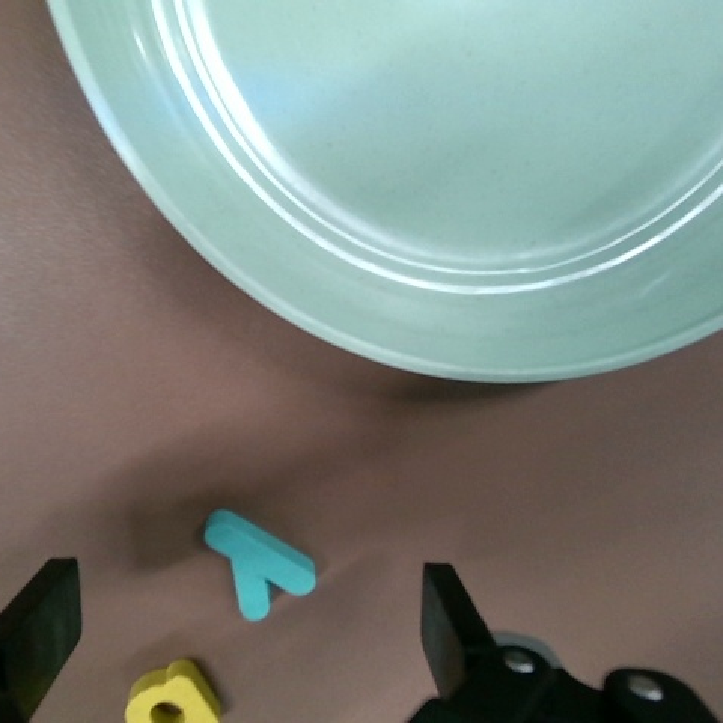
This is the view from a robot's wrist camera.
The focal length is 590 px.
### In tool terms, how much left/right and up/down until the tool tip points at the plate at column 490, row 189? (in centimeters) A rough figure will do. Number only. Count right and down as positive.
6, -10

